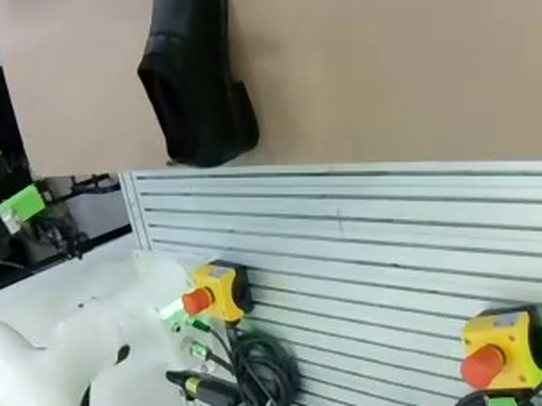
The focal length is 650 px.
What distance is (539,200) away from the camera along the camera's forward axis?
24.85 inches

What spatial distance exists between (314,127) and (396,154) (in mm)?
97

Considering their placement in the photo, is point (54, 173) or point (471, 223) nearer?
point (471, 223)

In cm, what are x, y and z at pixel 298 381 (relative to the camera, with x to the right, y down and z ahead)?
(4.4, 28.9, 101.8)

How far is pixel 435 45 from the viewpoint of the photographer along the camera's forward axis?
515 millimetres

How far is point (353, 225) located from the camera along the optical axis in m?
0.831

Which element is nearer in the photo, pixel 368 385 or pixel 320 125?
pixel 320 125

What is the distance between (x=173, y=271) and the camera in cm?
112.4

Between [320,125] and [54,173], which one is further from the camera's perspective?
[54,173]

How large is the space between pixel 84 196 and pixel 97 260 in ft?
5.564

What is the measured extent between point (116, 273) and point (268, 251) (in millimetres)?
585

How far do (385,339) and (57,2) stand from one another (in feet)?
2.241

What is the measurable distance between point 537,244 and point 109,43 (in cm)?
59.6

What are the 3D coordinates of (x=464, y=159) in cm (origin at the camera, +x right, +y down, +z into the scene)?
(16.3, -3.8, 53.1)

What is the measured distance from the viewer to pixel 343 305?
89.4 cm

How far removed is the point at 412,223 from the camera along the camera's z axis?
0.761 meters

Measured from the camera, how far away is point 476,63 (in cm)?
49.3

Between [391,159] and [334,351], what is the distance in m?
0.438

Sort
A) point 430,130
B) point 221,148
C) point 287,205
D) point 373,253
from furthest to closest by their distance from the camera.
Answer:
point 287,205 > point 373,253 > point 221,148 > point 430,130

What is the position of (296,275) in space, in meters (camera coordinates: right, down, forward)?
(0.038, 0.105, 0.943)

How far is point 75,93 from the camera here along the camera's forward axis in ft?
3.108

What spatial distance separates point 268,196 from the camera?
0.932 meters

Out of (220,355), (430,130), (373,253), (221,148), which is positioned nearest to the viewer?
(430,130)
